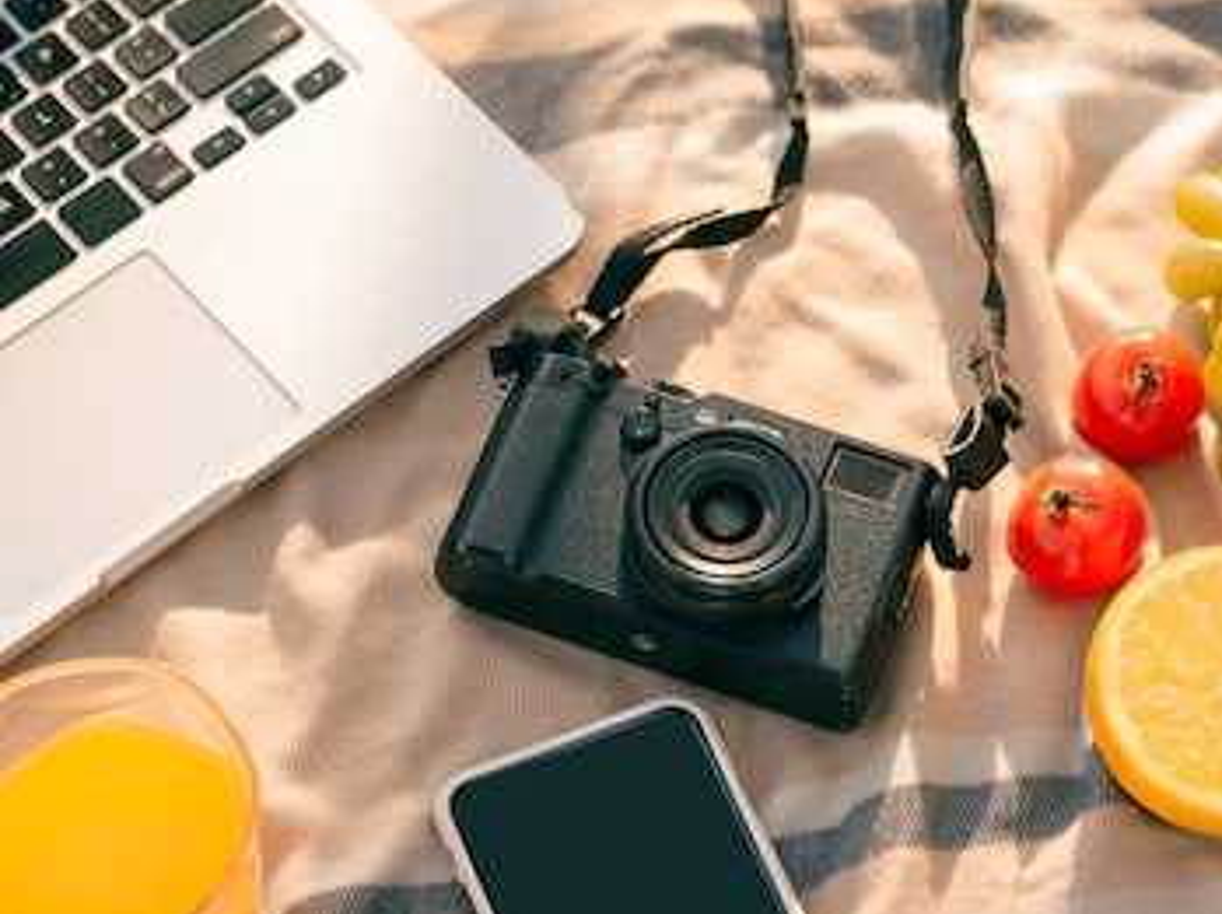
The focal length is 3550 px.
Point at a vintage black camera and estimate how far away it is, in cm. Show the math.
Location: (688, 530)
Opposite edges: (481, 457), (901, 611)
Size in the image = sqrt((901 - 481)^2 + (611 - 457)^2) = 447 px
Real size: about 11.4 cm
Depth = focal length * real size / size in the image = 3550 * 11.4 / 447 = 90.5 cm
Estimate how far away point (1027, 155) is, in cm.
97.0
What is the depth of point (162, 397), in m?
0.913
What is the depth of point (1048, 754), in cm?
92.5
